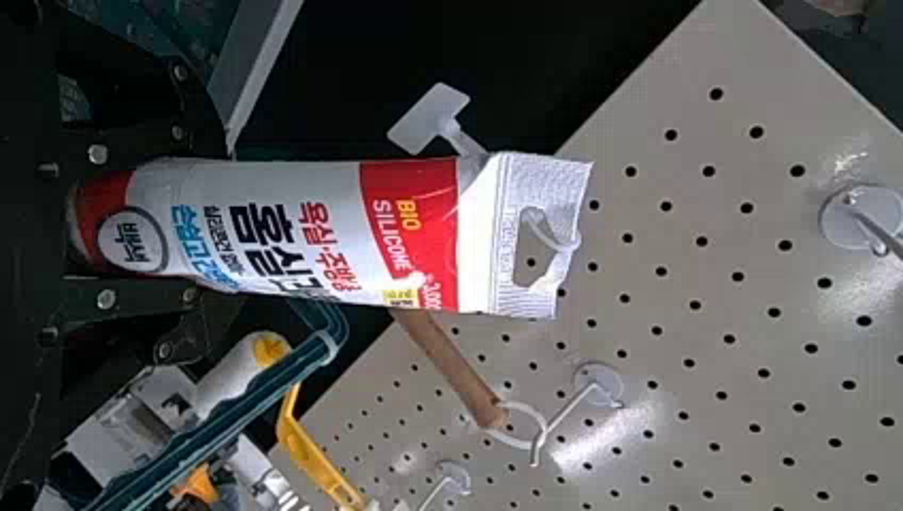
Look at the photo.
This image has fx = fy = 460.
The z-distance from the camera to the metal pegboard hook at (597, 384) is 31.9 cm.
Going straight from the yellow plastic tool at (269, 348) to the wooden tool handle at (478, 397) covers 16.4 cm.
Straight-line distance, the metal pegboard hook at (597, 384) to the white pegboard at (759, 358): 9.9 cm.
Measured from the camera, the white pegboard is 27.6 cm away.
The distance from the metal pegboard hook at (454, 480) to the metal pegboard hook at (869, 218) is 35.3 cm.
